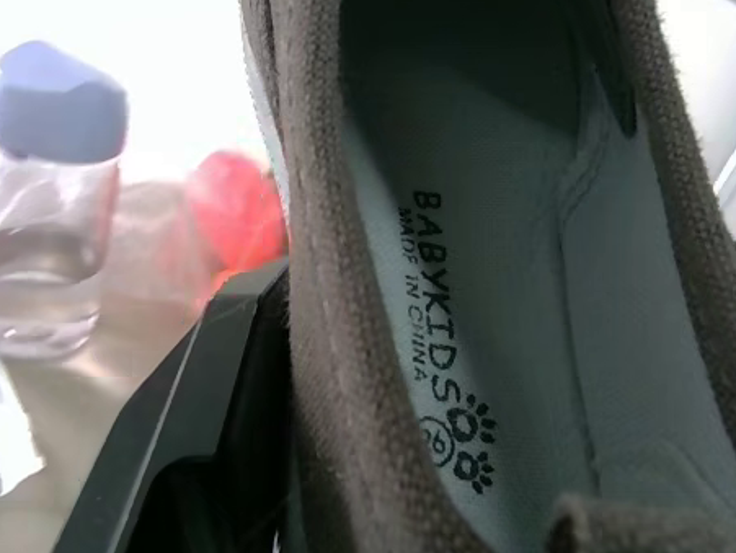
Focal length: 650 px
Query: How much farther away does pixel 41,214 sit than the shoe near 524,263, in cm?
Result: 18.2
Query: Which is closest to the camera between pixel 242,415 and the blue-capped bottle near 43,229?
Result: pixel 242,415
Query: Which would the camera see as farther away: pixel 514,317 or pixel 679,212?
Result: pixel 514,317
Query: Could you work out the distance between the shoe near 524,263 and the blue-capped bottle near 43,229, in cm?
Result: 25.7
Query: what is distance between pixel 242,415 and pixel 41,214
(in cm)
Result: 27.0
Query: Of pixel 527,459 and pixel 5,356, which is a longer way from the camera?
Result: pixel 5,356
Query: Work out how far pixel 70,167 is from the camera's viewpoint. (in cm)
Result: 28.9
